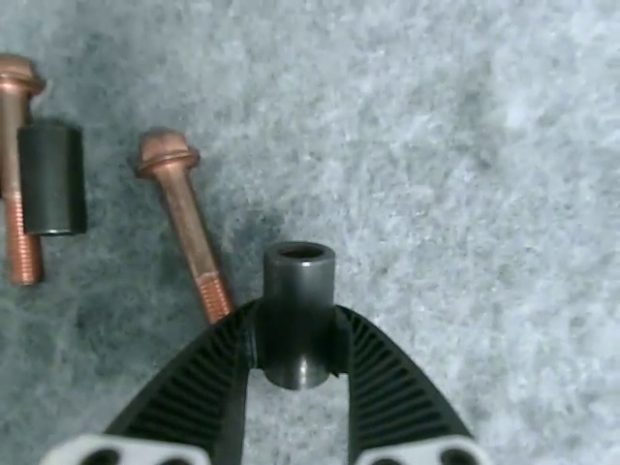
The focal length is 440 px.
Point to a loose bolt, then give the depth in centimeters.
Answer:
[184, 222], 13.7 centimeters

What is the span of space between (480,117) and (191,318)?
0.11 meters

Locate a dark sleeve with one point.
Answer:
(298, 280)

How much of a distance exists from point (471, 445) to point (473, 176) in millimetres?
86

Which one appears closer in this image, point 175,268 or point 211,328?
point 211,328

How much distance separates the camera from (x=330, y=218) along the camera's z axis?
141mm

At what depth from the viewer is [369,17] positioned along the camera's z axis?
0.14 meters

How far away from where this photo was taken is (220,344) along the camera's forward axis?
10.3 centimetres

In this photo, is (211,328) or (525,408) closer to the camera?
(211,328)

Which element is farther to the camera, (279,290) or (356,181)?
(356,181)

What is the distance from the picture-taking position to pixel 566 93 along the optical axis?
13.7 centimetres

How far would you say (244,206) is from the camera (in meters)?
0.14

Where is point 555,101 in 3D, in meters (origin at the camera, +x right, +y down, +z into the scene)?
(0.073, -0.041, 0.137)

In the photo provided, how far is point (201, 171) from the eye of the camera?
14.6 centimetres

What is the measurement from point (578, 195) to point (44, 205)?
0.17m

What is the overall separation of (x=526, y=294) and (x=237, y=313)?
0.09m

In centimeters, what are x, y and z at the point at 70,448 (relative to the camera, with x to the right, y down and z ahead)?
(-4.0, 3.5, 7.0)

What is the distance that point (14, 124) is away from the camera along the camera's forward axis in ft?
0.47

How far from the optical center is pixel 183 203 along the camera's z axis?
137 millimetres
